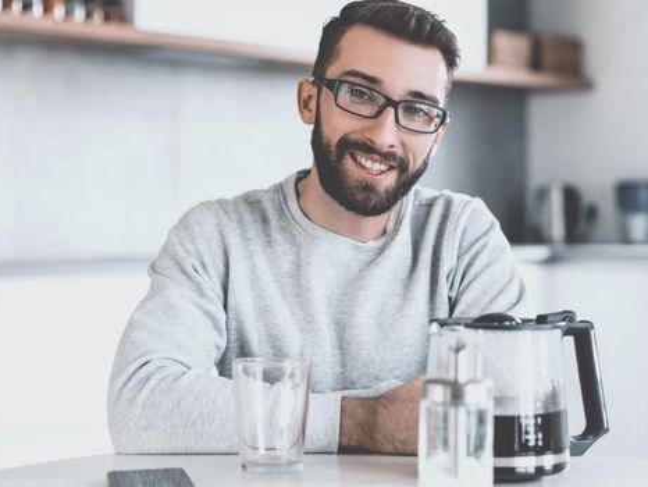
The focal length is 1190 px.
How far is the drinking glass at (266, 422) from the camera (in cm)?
122.2
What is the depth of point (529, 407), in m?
1.194
